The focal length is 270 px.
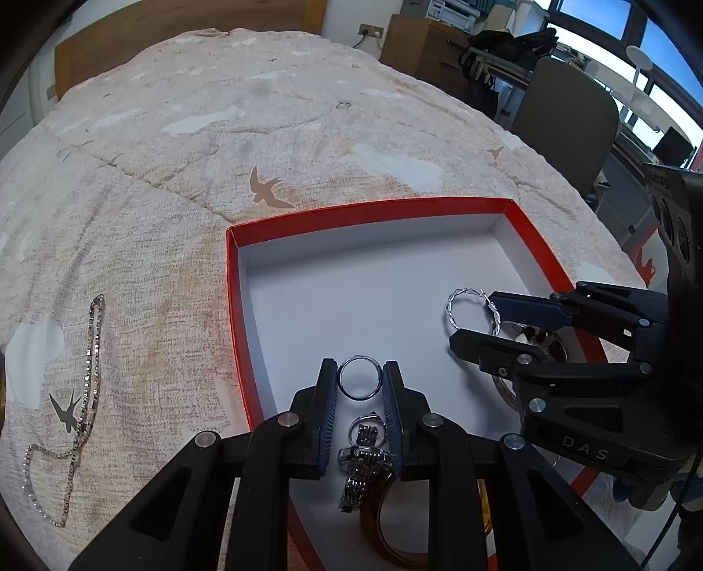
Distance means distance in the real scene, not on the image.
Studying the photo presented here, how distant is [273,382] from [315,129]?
28.3 cm

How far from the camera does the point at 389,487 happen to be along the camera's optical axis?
0.334 ft

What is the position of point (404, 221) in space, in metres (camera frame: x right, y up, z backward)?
(0.030, 0.049, -0.162)

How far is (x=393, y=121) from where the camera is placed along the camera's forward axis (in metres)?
0.326

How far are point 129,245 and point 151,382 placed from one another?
10.1 centimetres

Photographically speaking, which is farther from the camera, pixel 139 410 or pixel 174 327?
pixel 174 327

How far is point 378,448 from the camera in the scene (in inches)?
4.28

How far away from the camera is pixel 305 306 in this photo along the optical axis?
0.141 m

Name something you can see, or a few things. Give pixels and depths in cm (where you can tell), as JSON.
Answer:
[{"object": "red box", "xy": [232, 307], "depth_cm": 10.5}, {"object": "chain", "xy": [88, 395]}, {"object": "big window", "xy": [615, 17]}, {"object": "padded chair", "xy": [567, 110]}, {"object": "wooden dresser", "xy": [421, 48]}, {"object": "plain silver ring", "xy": [359, 383]}]

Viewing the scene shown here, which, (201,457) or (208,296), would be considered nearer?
(201,457)

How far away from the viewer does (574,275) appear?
0.685ft

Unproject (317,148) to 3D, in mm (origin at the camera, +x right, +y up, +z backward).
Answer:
(-40, 151, -240)

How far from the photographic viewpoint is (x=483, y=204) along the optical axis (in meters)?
0.178

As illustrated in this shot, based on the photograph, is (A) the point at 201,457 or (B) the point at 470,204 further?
(B) the point at 470,204

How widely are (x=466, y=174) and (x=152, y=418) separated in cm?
33.9

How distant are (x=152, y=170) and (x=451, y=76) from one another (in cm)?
169.9

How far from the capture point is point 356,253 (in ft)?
0.540

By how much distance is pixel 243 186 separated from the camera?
0.180 meters
